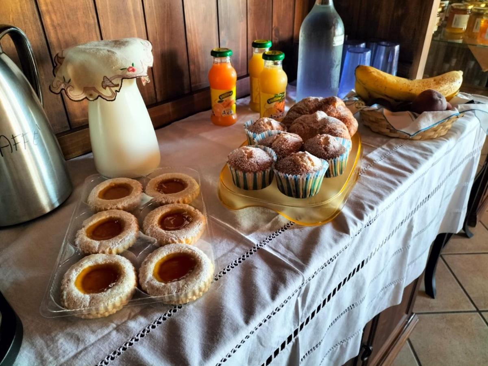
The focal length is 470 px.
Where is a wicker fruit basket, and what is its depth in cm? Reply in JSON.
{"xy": [391, 131], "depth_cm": 83.1}
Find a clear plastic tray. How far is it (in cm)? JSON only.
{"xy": [131, 253], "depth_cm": 57.5}
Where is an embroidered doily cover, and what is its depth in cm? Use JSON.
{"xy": [101, 67], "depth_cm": 62.4}
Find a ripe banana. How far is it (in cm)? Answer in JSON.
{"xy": [403, 86], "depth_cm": 89.4}
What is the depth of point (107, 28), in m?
0.779
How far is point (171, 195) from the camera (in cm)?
65.5
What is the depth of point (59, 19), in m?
0.718
